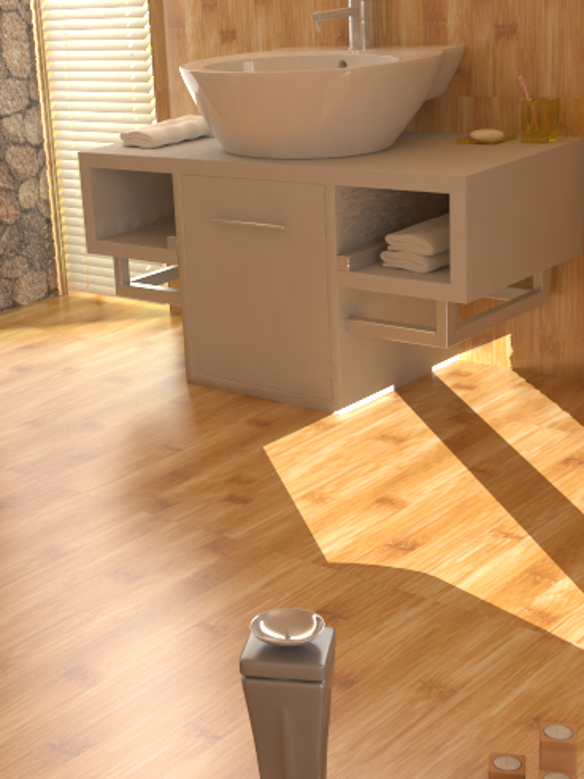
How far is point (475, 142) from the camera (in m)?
3.218
